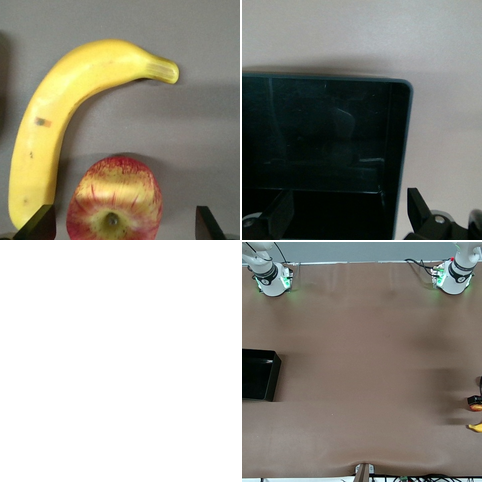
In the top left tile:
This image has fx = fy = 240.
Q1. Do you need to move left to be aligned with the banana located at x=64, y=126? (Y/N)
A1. Y

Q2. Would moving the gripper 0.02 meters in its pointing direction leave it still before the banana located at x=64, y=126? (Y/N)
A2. Y

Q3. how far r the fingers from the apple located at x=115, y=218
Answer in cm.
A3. 0.7 centimeters

